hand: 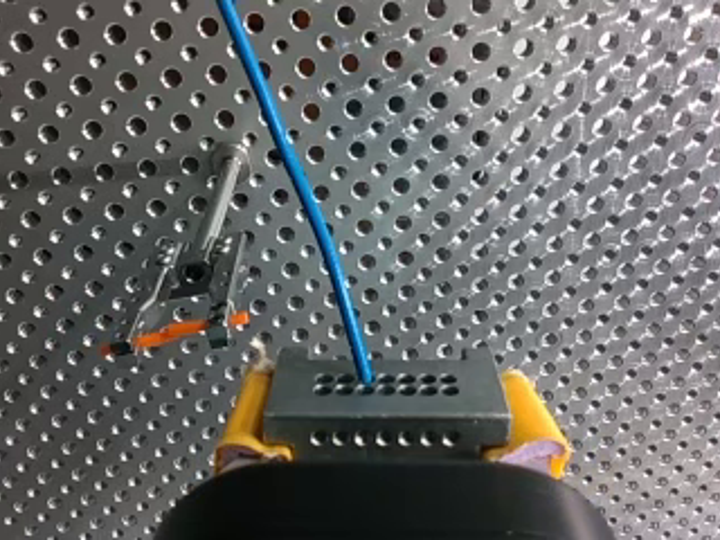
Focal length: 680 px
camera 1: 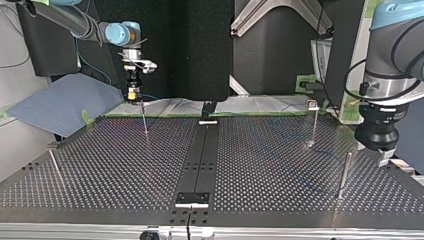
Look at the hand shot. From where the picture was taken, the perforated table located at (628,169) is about 0.342 m away.
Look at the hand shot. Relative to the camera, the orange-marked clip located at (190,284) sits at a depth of 0.220 m.
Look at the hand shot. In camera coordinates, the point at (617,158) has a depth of 0.339 m.
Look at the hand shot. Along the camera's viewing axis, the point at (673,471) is 0.435 m out.
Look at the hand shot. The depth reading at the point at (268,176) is 0.332 m.
